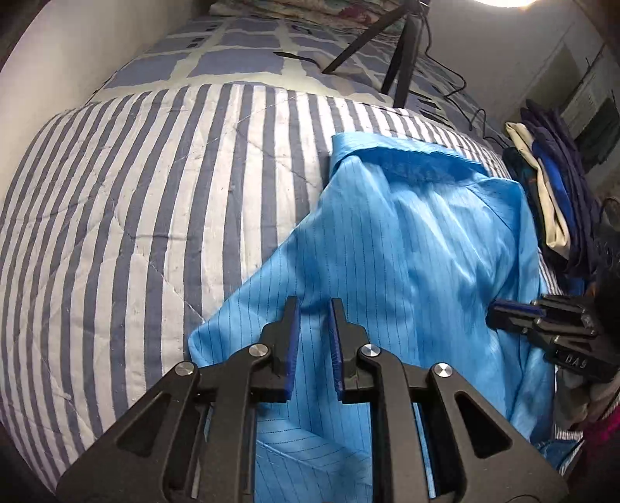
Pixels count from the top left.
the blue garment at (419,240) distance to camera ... 13cm
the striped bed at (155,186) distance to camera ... 12cm
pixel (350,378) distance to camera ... 7cm
